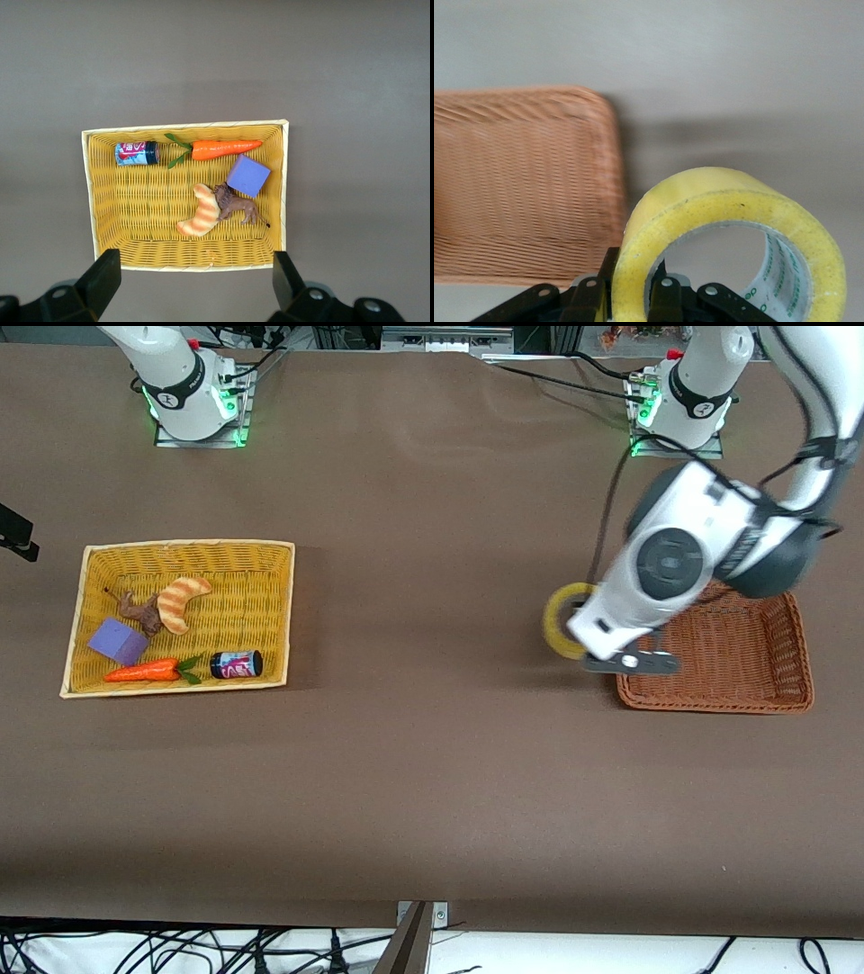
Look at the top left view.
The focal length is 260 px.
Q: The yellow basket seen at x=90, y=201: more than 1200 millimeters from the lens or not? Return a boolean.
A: false
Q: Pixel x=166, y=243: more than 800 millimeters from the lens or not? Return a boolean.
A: false
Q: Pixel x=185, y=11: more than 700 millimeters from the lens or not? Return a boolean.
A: false
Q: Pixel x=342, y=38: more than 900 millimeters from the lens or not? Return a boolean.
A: false
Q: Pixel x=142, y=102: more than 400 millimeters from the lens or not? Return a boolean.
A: true
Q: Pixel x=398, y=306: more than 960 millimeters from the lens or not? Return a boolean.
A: false
